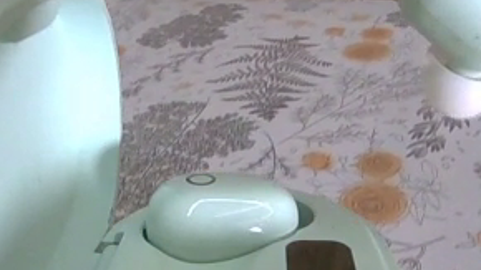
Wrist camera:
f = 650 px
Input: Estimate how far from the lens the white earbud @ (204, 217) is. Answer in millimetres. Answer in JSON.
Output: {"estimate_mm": 84}
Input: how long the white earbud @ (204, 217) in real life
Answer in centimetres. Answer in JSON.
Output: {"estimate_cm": 2.0}
